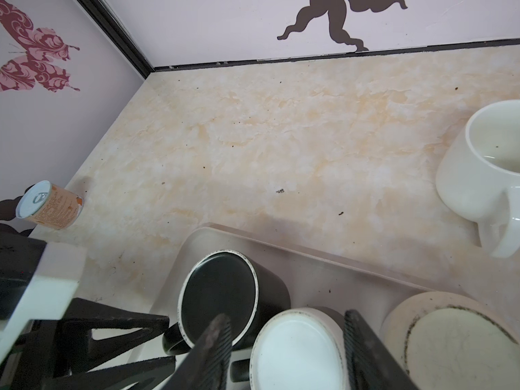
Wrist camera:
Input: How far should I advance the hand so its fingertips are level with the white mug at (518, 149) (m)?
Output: 0.181 metres or so.
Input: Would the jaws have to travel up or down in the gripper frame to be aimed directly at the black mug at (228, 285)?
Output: It's down in the gripper's frame.
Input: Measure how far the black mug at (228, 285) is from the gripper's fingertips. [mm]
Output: The gap is 123 millimetres.
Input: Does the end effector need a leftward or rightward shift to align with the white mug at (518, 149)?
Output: The answer is right.
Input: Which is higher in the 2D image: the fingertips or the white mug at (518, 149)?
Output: In the 2D image, the white mug at (518, 149) appears higher than the fingertips.
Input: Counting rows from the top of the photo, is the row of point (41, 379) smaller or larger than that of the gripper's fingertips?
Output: The row number is larger for point (41, 379).
